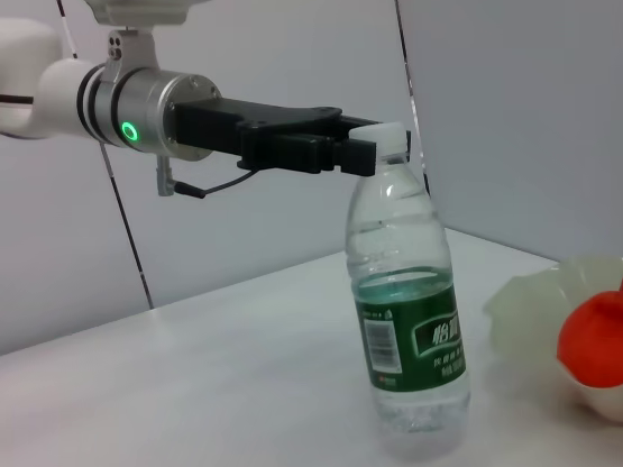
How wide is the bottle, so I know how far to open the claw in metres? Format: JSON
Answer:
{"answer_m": 0.063}
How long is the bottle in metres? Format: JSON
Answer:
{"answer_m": 0.196}
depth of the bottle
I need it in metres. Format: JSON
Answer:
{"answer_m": 0.408}
